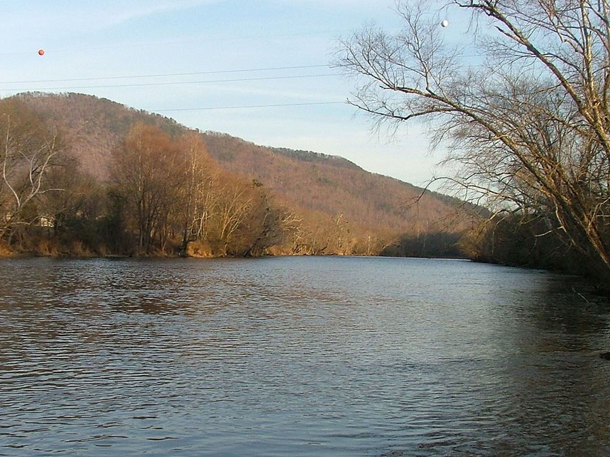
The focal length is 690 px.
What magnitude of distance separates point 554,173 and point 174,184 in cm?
5127

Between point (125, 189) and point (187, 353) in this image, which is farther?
point (125, 189)

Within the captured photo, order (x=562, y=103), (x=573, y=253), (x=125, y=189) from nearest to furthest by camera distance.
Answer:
(x=562, y=103)
(x=573, y=253)
(x=125, y=189)

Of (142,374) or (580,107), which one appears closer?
(142,374)

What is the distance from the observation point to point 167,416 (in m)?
9.48

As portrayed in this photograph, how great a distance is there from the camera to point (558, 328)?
20106 millimetres

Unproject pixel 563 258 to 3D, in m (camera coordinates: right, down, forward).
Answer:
(19.30, 2.23, 51.27)

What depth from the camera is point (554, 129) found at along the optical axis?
25175 millimetres

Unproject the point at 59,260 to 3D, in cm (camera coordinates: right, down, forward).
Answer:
(-2008, 262, 5677)

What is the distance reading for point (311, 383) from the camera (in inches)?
467

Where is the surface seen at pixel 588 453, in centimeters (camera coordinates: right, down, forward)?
(342, 272, 817)

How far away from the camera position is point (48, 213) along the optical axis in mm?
63414

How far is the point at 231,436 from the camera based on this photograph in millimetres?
8589

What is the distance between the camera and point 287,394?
11.0 m

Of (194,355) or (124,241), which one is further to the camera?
(124,241)

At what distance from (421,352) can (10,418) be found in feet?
29.8

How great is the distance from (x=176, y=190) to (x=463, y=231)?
4713 cm

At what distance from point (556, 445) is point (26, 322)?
1431 centimetres

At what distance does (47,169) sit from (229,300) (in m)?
42.3

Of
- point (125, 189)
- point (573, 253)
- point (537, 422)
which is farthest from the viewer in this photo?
point (125, 189)

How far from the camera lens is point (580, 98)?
2354 centimetres

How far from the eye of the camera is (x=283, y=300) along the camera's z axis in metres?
27.8

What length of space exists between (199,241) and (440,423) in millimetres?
68750
